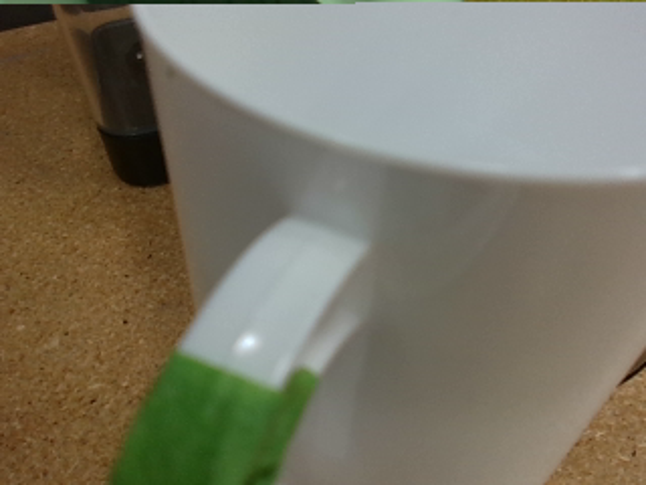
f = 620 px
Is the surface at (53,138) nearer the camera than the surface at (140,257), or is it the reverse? the surface at (140,257)
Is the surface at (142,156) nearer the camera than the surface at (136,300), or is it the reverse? the surface at (136,300)
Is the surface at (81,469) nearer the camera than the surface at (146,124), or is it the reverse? the surface at (81,469)
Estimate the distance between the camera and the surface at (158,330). 0.238 m
